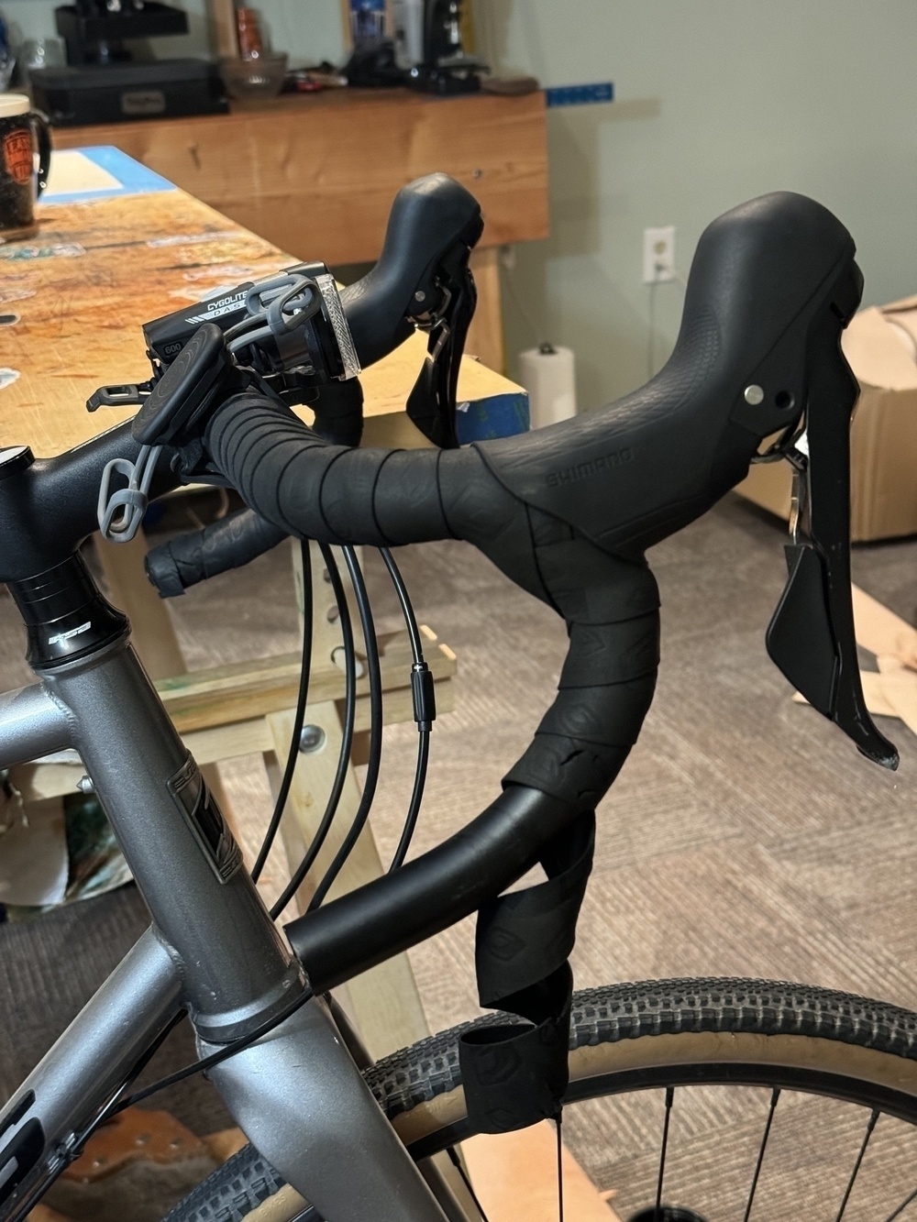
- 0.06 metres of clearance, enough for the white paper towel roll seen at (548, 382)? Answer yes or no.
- No.
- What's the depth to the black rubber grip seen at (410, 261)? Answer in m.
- 1.1 metres.
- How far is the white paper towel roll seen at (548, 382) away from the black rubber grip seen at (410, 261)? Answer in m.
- 3.1 metres.
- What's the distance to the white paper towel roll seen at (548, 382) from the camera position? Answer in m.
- 4.2 metres.
